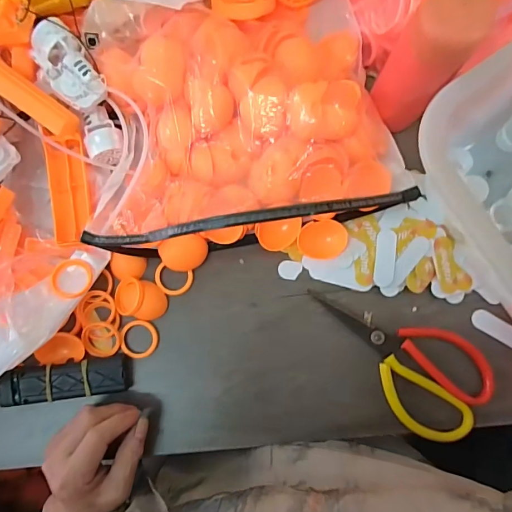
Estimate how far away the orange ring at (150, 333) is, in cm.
35.6
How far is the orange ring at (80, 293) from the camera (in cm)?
34.0
